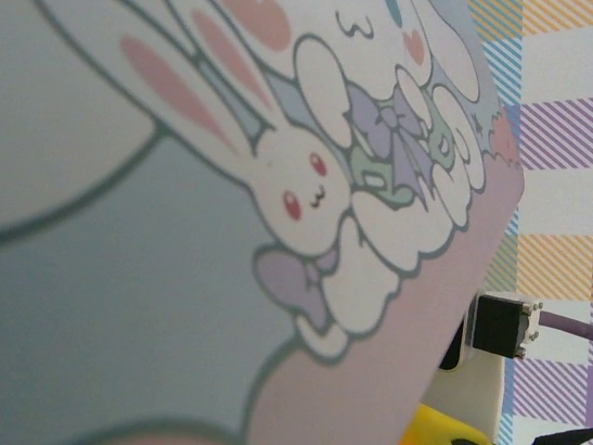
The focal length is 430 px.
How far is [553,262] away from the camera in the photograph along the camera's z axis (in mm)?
577

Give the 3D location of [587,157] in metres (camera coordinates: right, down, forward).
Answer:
(0.374, -0.083, 0.553)

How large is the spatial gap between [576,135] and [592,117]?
0.026 m

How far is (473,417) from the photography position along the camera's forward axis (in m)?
0.176

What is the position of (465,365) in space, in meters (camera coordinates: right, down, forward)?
(0.071, 0.060, 0.179)

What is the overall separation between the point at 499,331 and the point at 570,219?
19.09 inches

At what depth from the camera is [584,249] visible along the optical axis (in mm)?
561

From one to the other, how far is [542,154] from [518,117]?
5.9 cm

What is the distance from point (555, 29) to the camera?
55.6cm

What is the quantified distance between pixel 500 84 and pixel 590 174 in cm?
16.5

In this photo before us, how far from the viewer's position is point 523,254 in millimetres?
591

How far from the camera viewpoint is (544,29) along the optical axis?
56.1cm

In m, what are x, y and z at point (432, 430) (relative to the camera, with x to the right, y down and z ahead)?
(0.021, 0.033, 0.066)

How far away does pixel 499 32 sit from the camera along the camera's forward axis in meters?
0.583

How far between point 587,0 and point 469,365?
57.3 centimetres

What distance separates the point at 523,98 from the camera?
577 millimetres

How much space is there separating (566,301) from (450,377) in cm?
49.5

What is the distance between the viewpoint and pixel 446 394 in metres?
0.181
